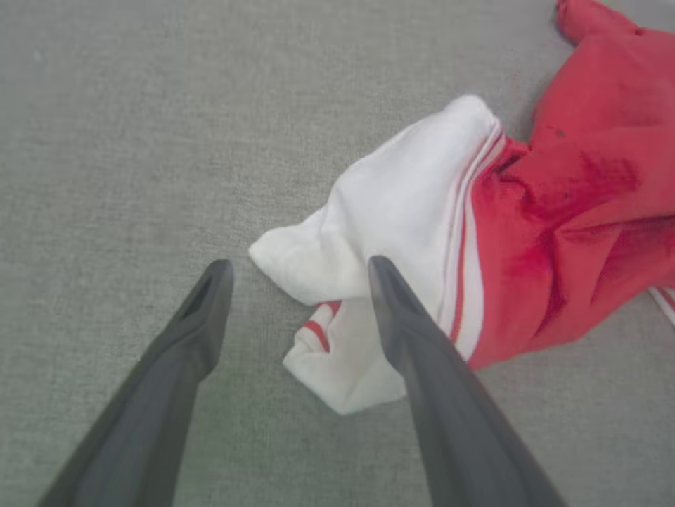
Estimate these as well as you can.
Prompt: How far off is pixel (x=643, y=203) from whoever took this picture?
Response: 14.2 centimetres

Prompt: How far off is pixel (x=493, y=249) from whoever took this picture?
Response: 13.6 centimetres

Prompt: How far off is pixel (x=600, y=270) from whoever took this picture?
Response: 14.3 centimetres

Prompt: How far off is pixel (x=340, y=306) from whoever took this picture?
Response: 13.3 centimetres

Prompt: How far off is pixel (x=490, y=44) from whoever took this picture?
Response: 23.1 centimetres

Prompt: How far off is pixel (x=398, y=248) from whoever took this picture?
Response: 12.1 centimetres

